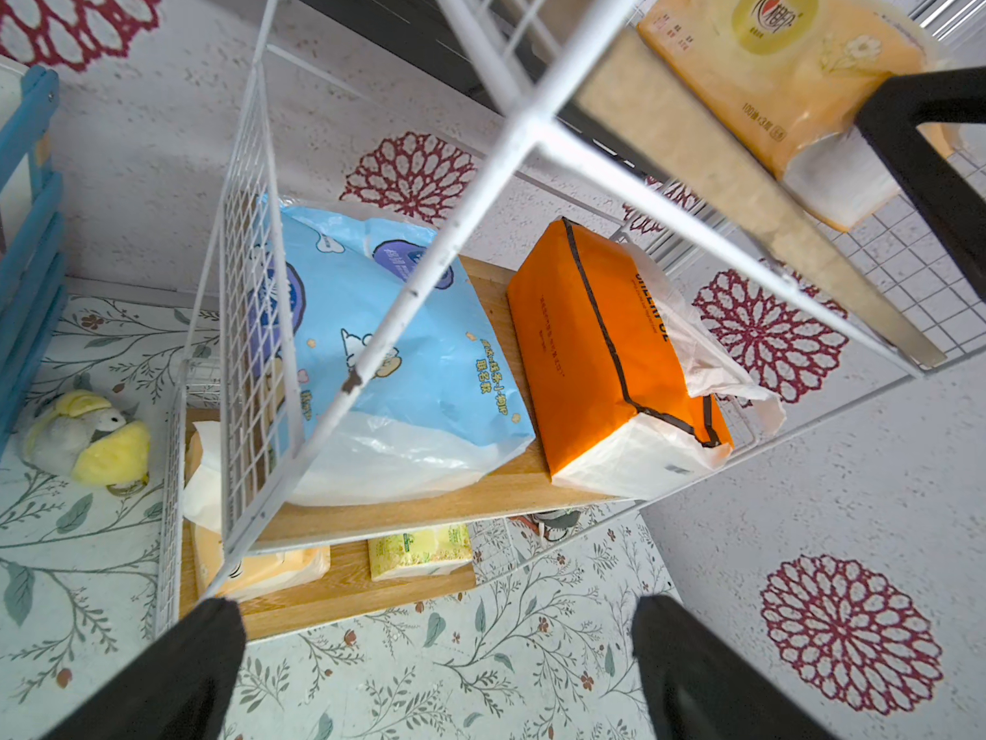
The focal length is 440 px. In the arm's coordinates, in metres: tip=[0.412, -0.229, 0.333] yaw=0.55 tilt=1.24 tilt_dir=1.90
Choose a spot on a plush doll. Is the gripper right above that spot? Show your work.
Plush doll: pixel (83, 442)
Where the gripper would land: (196, 720)
Error right in the image ≈ -0.133 m
Error up in the image ≈ 0.143 m
Image right, in the arm's axes = (cos(yaw), sin(yaw)) = (cos(0.55), sin(0.55)) = (0.853, 0.523)
Image up, in the arm's axes = (-sin(yaw), cos(yaw)) = (-0.523, 0.853)
Move = error right · image right + error up · image up = -0.133 · (0.853, 0.523) + 0.143 · (-0.523, 0.853) = (-0.188, 0.052) m
New position = tip + move = (0.412, -0.229) + (-0.188, 0.052) = (0.224, -0.177) m
Length of the move = √((-0.188)² + 0.052²) = 0.195 m
Lined up (within 0.02 m)? 0.195 ≥ 0.02, so no
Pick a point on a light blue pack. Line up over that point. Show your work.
Light blue pack: pixel (438, 420)
Where the gripper would land: (196, 720)
Error right in the image ≈ 0.014 m
Error up in the image ≈ 0.073 m
Image right, in the arm's axes = (cos(yaw), sin(yaw)) = (cos(0.55), sin(0.55)) = (0.853, 0.523)
Image up, in the arm's axes = (-sin(yaw), cos(yaw)) = (-0.523, 0.853)
Move = error right · image right + error up · image up = 0.014 · (0.853, 0.523) + 0.073 · (-0.523, 0.853) = (-0.026, 0.070) m
New position = tip + move = (0.412, -0.229) + (-0.026, 0.070) = (0.386, -0.159) m
Length of the move = √((-0.026)² + 0.070²) = 0.075 m
Lined up to begin with (within 0.02 m)? 0.075 ≥ 0.02, so no
